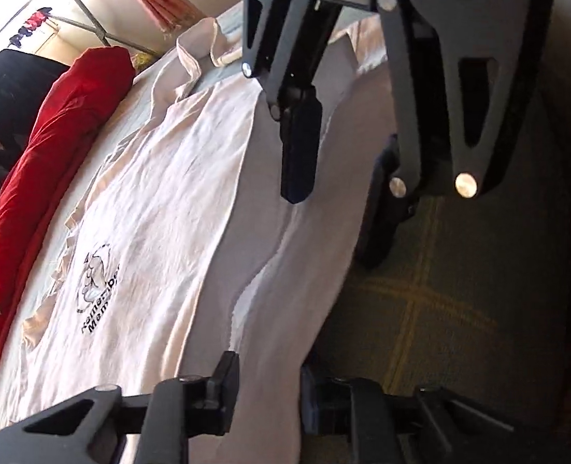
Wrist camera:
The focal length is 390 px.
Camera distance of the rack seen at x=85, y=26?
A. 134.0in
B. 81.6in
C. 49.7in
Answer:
B. 81.6in
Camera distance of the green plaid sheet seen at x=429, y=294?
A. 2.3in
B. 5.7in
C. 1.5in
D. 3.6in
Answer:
B. 5.7in
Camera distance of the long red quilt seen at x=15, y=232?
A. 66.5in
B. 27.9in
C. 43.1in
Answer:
B. 27.9in
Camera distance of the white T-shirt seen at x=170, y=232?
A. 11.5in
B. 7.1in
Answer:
A. 11.5in
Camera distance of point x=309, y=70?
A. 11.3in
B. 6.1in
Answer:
B. 6.1in
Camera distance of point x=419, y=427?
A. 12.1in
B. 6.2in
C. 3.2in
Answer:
C. 3.2in
